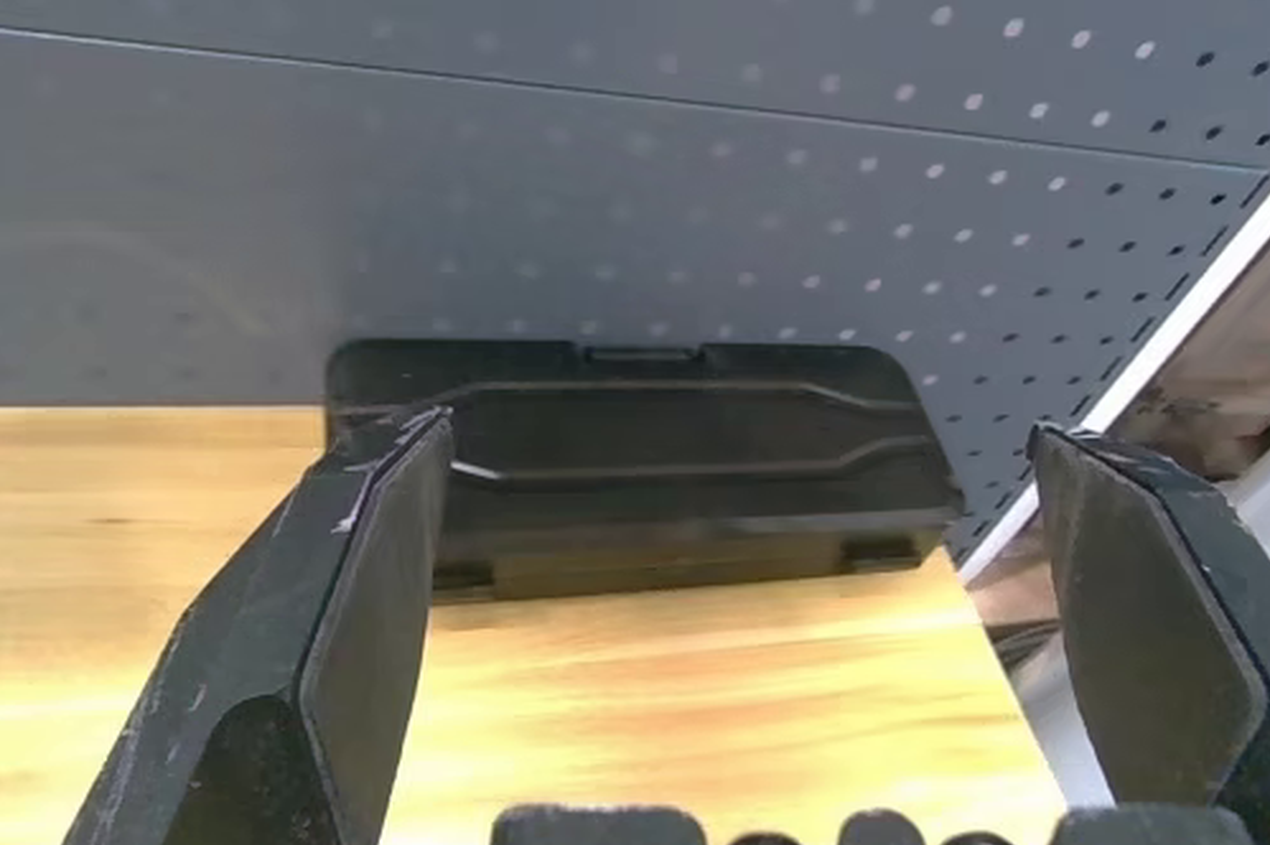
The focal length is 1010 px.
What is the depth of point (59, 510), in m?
0.292
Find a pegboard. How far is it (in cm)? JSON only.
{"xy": [927, 75], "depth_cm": 29.9}
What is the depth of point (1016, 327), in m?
0.400
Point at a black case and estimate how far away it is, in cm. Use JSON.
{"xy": [617, 469], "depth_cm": 31.3}
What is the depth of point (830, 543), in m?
0.336
